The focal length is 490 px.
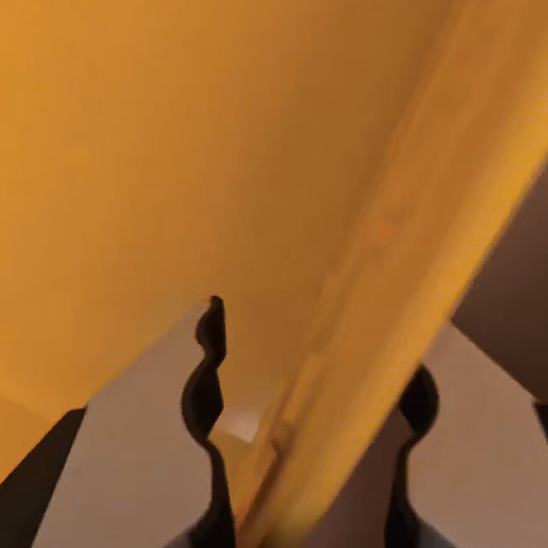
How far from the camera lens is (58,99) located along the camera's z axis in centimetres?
17.1

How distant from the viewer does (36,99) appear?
17.4 cm

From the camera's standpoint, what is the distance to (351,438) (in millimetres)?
75

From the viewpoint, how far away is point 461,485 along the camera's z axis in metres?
0.070

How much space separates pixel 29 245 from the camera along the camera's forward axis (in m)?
0.197

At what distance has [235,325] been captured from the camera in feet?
0.596

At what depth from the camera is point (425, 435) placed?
3.21 inches

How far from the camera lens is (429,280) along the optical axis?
64 millimetres

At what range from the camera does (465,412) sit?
0.278 feet
